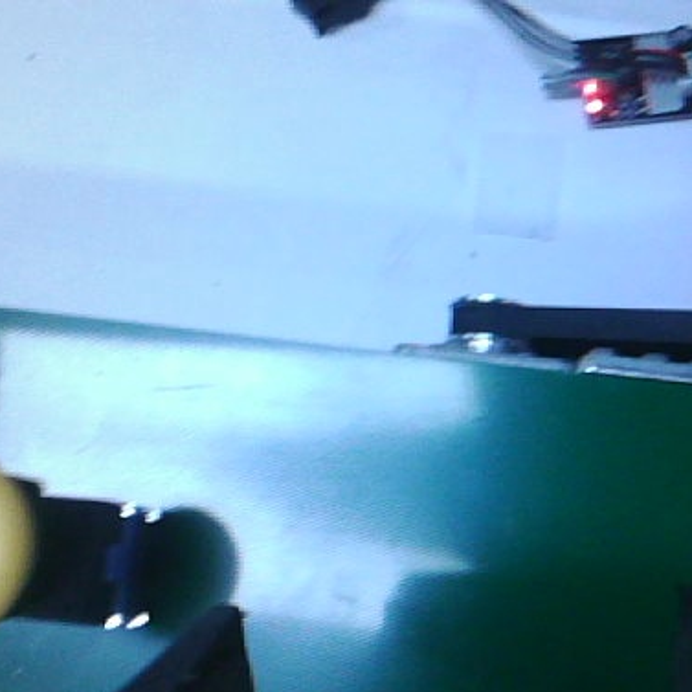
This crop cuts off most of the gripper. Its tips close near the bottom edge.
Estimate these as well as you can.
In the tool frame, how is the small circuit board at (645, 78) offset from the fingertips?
6.4cm right, 7.1cm up, 25.1cm forward.
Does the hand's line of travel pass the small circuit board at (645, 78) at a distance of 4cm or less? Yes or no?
No.
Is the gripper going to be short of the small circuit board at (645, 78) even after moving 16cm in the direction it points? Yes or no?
Yes.
